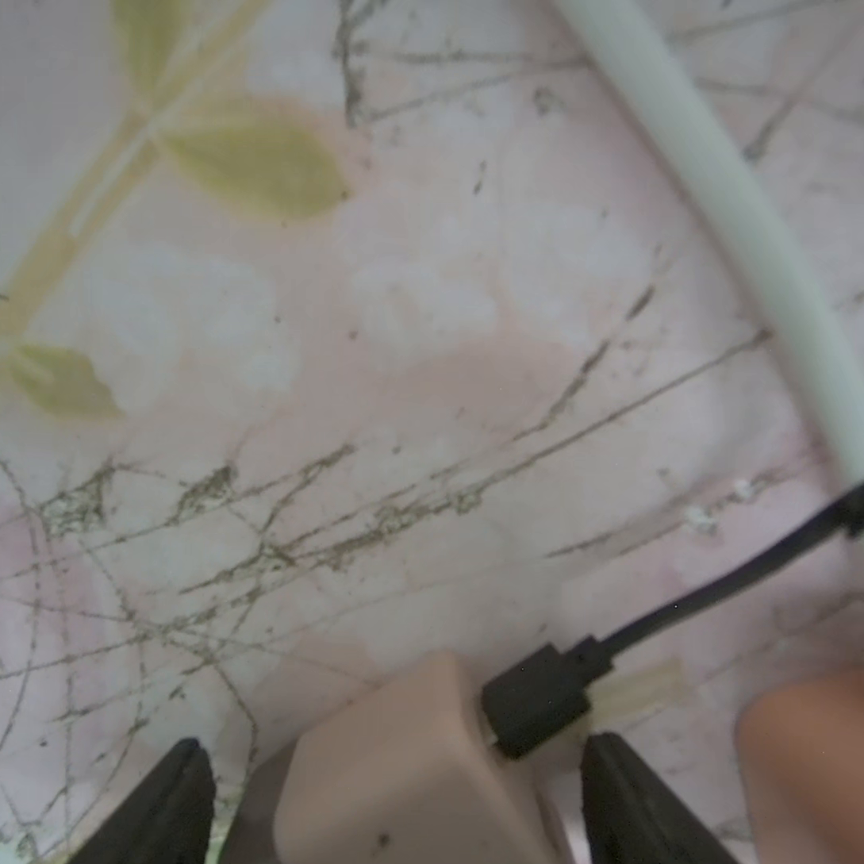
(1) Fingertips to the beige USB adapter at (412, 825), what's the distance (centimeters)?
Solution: Something like 2 centimeters.
